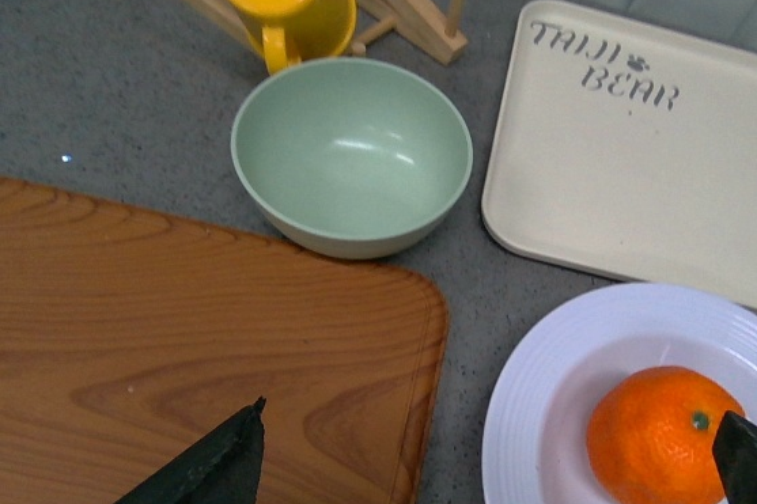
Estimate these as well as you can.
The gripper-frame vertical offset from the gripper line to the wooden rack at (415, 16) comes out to 69 millimetres up.
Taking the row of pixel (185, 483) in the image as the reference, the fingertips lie above it.
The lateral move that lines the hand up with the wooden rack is 24 millimetres left.
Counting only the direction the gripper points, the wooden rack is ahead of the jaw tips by 406 millimetres.
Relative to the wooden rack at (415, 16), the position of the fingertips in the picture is lower.
